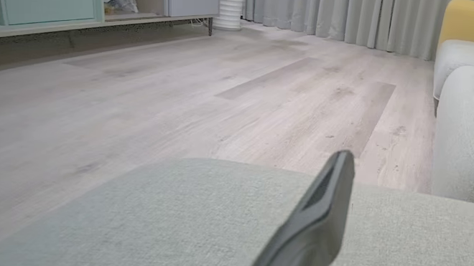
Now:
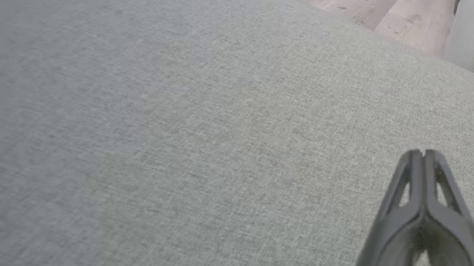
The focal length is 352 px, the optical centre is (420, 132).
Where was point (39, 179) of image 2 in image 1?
out of view
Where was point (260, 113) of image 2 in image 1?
out of view
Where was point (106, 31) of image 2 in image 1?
out of view
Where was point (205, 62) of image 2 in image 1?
out of view
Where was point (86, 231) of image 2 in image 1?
out of view
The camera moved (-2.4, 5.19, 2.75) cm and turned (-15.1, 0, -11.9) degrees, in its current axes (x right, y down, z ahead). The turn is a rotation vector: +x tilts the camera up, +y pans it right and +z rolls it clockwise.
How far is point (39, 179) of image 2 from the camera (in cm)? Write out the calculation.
Match in image 1: out of view, so can't triangulate
Estimated depth: about 13.4 cm
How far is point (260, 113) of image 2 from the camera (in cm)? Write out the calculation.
Match in image 1: out of view, so can't triangulate
Estimated depth: about 20.5 cm
